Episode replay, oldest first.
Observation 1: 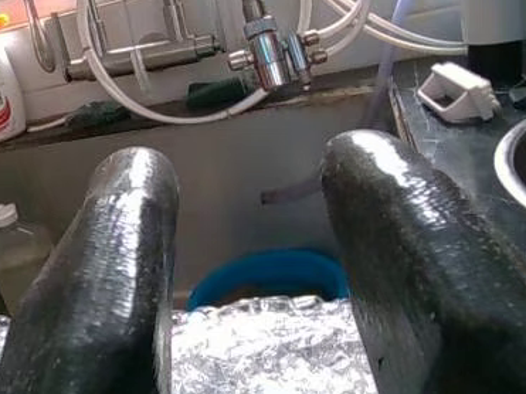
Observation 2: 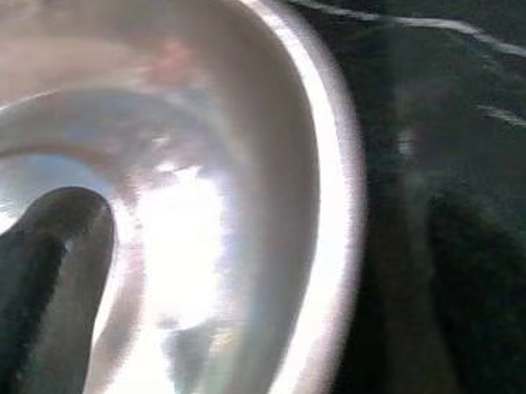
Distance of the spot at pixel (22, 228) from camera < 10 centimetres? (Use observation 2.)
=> Yes.
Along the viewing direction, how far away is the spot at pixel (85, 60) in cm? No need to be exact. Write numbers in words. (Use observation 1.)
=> Sixty centimetres.
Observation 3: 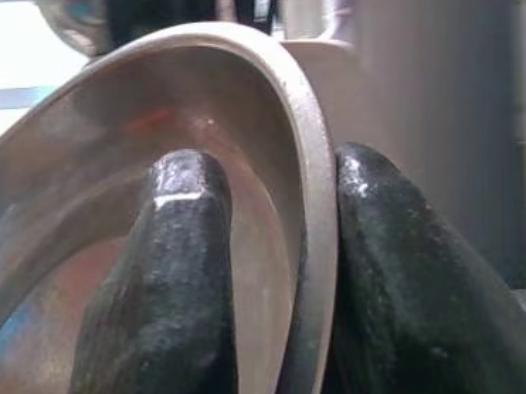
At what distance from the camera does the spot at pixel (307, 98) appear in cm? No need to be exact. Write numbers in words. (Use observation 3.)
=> Ten centimetres.
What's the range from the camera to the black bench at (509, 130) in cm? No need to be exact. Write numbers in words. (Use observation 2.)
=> Thirteen centimetres.
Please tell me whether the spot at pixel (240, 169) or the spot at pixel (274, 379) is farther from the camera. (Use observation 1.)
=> The spot at pixel (240, 169).
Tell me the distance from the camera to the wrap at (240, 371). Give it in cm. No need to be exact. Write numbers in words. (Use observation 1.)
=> Seventeen centimetres.
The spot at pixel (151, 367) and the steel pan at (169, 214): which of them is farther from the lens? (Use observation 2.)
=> The steel pan at (169, 214).
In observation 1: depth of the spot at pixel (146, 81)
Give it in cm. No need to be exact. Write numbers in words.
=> Fifty-six centimetres.
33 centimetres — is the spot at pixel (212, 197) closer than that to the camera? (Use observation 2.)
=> Yes.
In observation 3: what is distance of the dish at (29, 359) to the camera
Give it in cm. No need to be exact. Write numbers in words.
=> Nineteen centimetres.
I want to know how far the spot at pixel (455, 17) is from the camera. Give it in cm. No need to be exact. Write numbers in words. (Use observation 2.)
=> Fifteen centimetres.
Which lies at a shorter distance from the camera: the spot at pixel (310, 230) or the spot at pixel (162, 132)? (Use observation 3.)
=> The spot at pixel (310, 230).
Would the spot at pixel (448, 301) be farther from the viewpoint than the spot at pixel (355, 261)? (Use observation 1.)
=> No.
